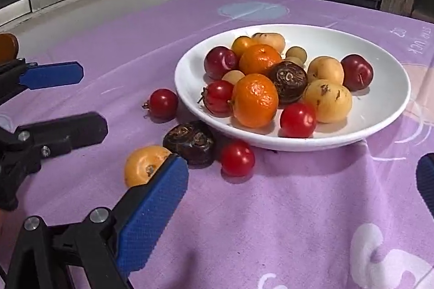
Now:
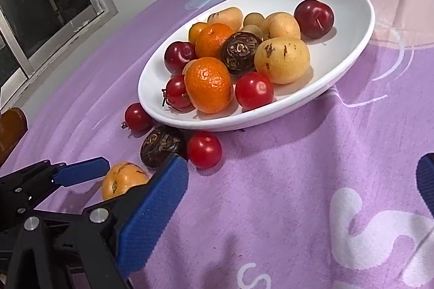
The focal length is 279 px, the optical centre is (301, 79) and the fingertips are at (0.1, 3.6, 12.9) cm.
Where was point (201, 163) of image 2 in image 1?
[232, 170]
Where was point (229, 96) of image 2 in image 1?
[272, 117]
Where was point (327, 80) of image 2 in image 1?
[367, 133]
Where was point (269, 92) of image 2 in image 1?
[312, 126]
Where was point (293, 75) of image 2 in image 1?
[335, 118]
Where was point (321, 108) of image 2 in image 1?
[350, 154]
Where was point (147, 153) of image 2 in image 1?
[175, 144]
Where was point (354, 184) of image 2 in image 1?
[377, 222]
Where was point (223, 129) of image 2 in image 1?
[259, 145]
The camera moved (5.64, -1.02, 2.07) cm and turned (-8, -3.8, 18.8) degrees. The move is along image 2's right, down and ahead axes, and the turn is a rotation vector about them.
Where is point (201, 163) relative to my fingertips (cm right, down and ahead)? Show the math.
In image 1: (232, 170)
Lens distortion: too large to triangulate
Depth by eye ≈ 18.8 cm
Right of the camera ≈ -7.4 cm
Down from the camera ≈ 6.1 cm
Offset = (right, down, depth) - fingertips = (-7.4, 6.1, 18.8) - (0.1, 3.6, 12.9) = (-7.5, 2.5, 5.9) cm
Between the fingers? no
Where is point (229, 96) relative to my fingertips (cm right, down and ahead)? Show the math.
In image 1: (272, 117)
Lens distortion: small
Without the rotation = (272, 117) rotated by (8, 3.8, -18.8) degrees = (298, 83)
Parallax in x = 298 - 229 = 69 px
Pixels from centre = 298 - 301 = -3 px
Depth = (focal length · move right - pixels from centre · move ahead) / parallax = (279 · 5.64 - (-3) · 2.07) / 69 = (1573.56 - (-6.21)) / 69 = 1579.77 / 69 = 22.9 cm
Right of the camera ≈ -6.1 cm
Down from the camera ≈ 1.4 cm
Offset = (right, down, depth) - fingertips = (-6.1, 1.4, 22.9) - (0.1, 3.6, 12.9) = (-6.2, -2.2, 10.0) cm
Between the fingers? no
